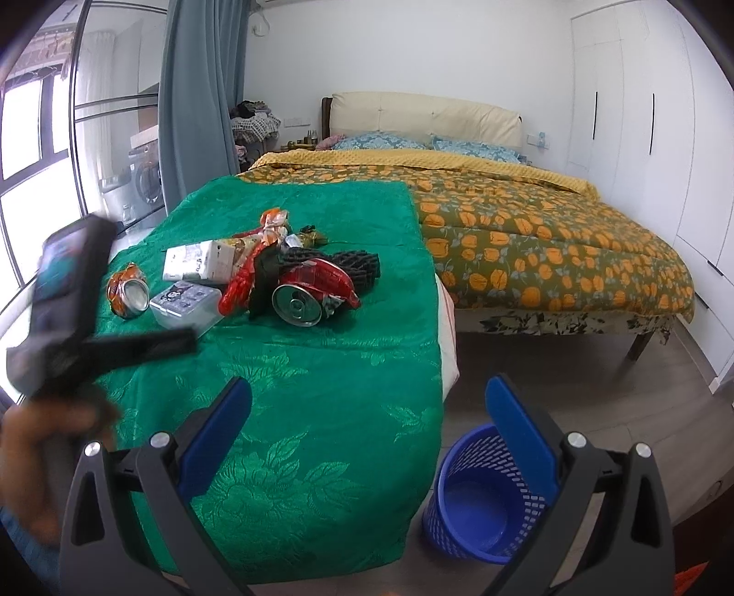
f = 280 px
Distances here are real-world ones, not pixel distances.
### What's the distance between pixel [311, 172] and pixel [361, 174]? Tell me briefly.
~21.3 centimeters

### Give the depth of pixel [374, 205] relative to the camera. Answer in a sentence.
I'd say 61.0 centimeters.

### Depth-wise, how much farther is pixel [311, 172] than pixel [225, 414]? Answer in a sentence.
My estimate is 88.9 centimeters.

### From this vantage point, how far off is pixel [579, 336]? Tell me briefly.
89.8 centimeters or so.

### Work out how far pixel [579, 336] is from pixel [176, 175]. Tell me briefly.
Around 236.5 centimeters.

